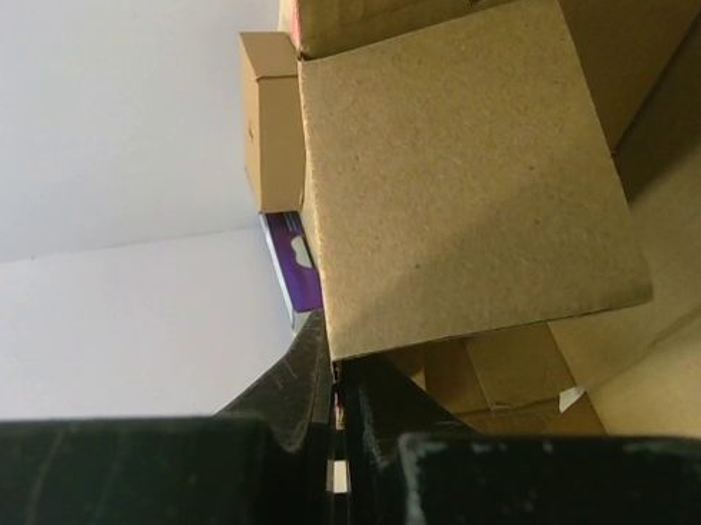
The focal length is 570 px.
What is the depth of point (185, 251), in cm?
98.9
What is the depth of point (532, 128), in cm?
11.1
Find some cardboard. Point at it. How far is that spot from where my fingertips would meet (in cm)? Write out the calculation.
Where the fingertips would meet: at (342, 326), depth ≈ 14.9 cm
Cardboard: at (273, 136), depth ≈ 58.7 cm
Forward = object depth − fingertip depth = 58.7 − 14.9 = 43.8 cm
Right of the fingertips ≈ -7.5 cm
Down from the fingertips ≈ -14.5 cm
Distance = √(forward² + right² + down²) = √(43.8² + (-7.5)² + (-14.5)²) = 46.7 cm
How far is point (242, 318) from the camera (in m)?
0.945
